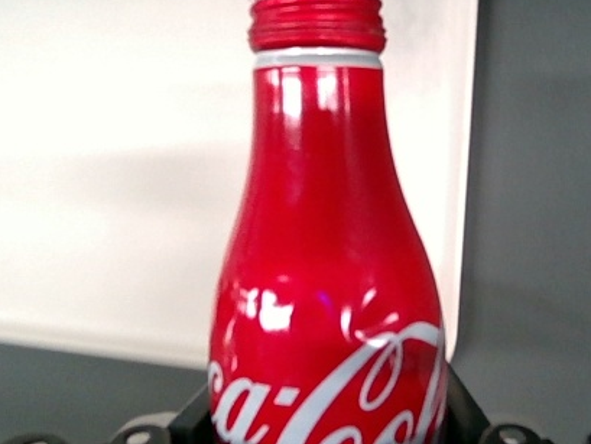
Would you say the tray seen at (87,90) or pixel (583,386) is farther from the camera?

tray seen at (87,90)

Estimate how far from the lens pixel (409,381) is. Measure in centimetres. A rough figure will do. Just the number.

10

Depth reading at pixel (7,385) (centimetres)? A rough figure will do. Just the number.

38

